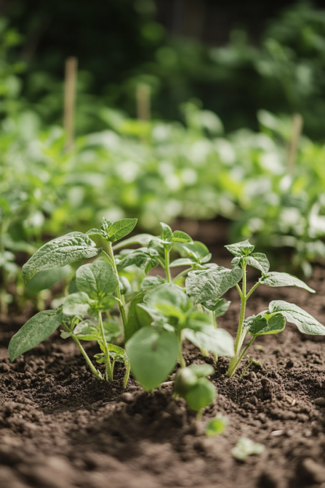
The green stem at pixel <240, 324> is how far from the camera? [cm]
Answer: roughly 62.1 cm
Find which of the spot at pixel <315, 305> and the green leaf at pixel <60, 253> lies farther from the camera.
Answer: the spot at pixel <315, 305>
how far the green leaf at pixel <60, 253> from the spot at pixel <149, 359>
[cm]
Answer: roughly 13.9 cm
the depth at the spot at pixel <259, 399>? [cm]
Answer: roughly 61.0 cm
Depth of the spot at pixel <149, 359> from the viewer? [cm]
Answer: roughly 51.9 cm
So how far is the spot at pixel <47, 417> from the green stem at pixel <240, 324>? [cm]
Answer: roughly 21.5 cm
